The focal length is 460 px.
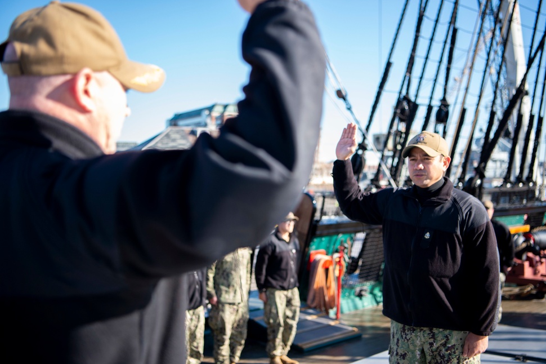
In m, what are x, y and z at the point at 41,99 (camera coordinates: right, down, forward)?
(-0.44, -0.16, 0.89)

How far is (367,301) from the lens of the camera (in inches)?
310

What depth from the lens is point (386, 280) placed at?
311 centimetres

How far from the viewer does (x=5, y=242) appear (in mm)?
813

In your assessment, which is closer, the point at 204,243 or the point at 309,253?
the point at 204,243

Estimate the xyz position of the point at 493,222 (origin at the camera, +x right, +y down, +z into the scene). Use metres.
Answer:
(3.25, 0.59, 6.85)

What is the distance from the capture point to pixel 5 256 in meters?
0.81

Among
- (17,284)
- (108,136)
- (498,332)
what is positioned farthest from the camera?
(498,332)

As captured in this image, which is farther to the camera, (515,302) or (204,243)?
(515,302)

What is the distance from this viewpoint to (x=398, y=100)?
36.4 ft

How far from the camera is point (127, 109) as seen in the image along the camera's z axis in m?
1.03

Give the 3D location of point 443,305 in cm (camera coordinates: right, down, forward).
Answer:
(101, 73, 275)

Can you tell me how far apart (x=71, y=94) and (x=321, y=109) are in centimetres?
49

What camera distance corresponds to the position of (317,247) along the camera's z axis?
24.2 ft

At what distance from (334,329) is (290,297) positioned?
3.97 ft

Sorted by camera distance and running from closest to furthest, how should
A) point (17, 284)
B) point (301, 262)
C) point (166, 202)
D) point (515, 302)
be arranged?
point (166, 202)
point (17, 284)
point (301, 262)
point (515, 302)

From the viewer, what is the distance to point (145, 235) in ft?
2.31

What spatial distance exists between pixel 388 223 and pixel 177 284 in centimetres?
229

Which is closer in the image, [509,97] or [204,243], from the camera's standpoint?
[204,243]

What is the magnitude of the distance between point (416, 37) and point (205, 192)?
38.3 ft

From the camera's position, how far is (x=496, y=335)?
4877 millimetres

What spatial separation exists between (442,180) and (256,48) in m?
2.60

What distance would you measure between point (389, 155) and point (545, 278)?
19.4 ft
